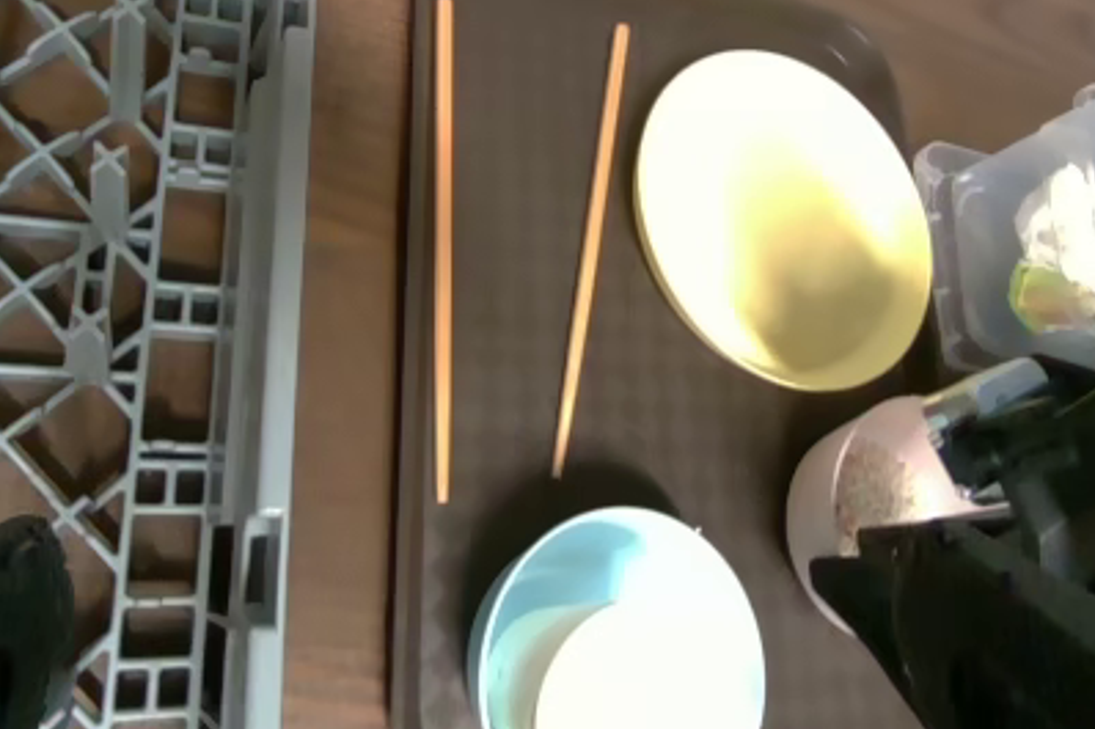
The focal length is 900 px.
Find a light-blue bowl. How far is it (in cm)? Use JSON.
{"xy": [625, 557], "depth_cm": 36.4}
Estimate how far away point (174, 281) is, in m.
0.350
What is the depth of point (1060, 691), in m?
0.068
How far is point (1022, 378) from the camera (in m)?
0.305
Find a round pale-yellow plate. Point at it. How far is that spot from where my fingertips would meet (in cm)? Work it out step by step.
Where the fingertips would meet: pixel (466, 570), depth ~ 9.5 cm
Round pale-yellow plate: pixel (779, 210), depth ~ 47.8 cm
Forward = object depth - fingertip depth = 47.8 - 9.5 = 38.3 cm
Right of the fingertips ~ 16.4 cm
Down from the fingertips ~ -5.7 cm
Straight-line distance = sqrt(forward**2 + right**2 + down**2) = sqrt(38.3**2 + 16.4**2 + (-5.7)**2) = 42.1 cm
